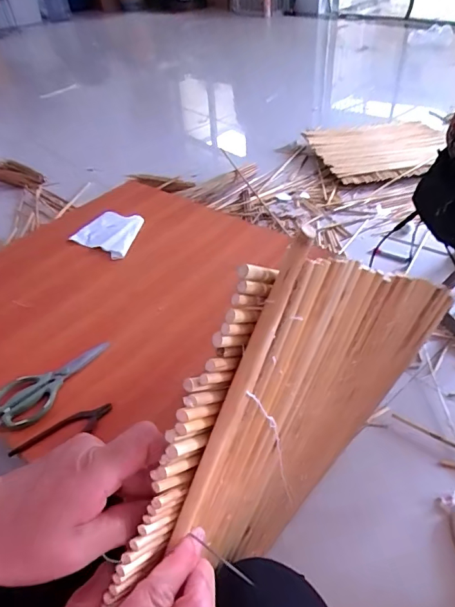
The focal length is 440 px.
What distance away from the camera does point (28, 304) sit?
0.935m

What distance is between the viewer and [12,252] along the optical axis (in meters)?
1.159

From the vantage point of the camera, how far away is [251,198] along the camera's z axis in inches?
70.34

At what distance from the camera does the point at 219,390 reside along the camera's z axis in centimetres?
24.6

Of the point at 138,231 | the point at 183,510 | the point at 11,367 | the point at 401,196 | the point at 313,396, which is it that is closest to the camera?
the point at 183,510

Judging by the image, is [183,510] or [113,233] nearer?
[183,510]

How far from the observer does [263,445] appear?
314mm

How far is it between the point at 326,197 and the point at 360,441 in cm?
111.4

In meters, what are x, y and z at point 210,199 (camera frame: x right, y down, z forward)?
(-0.069, -0.423, 1.797)

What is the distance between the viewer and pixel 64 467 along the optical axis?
242mm

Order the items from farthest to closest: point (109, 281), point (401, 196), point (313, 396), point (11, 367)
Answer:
1. point (401, 196)
2. point (109, 281)
3. point (11, 367)
4. point (313, 396)

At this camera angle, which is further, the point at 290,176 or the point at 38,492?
the point at 290,176

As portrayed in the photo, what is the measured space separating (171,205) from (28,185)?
3.503ft

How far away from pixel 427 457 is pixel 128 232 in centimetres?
83.2

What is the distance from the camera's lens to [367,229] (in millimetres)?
1521

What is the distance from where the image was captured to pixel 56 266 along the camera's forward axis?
1044 mm

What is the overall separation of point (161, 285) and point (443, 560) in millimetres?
702

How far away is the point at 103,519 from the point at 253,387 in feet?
0.371

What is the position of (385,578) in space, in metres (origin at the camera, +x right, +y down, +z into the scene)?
(0.256, 0.444, 0.715)

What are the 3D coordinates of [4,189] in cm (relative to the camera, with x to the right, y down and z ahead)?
(-98.1, -50.0, 194.5)

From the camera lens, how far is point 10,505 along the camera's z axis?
0.777 ft

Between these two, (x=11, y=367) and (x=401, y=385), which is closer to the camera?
(x=11, y=367)

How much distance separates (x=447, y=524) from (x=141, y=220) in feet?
3.068
